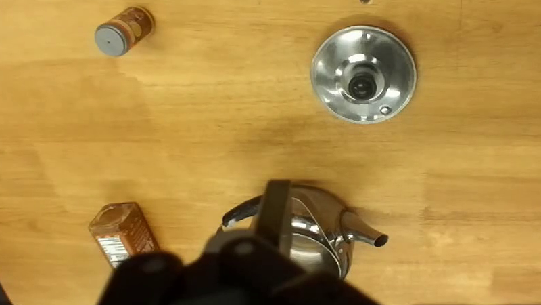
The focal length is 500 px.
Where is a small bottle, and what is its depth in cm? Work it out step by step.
Location: (128, 27)
Edges: (115, 16), (134, 45)
Apparent size = √((134 − 115)² + (45 − 16)²) = 35 px
Real size ≈ 2.8 cm
Distance = focal length × real size ÷ apparent size = 500 × 2.8 ÷ 35 = 40.0 cm
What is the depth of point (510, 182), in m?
0.500
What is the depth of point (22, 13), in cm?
46.6
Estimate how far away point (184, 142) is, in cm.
52.2
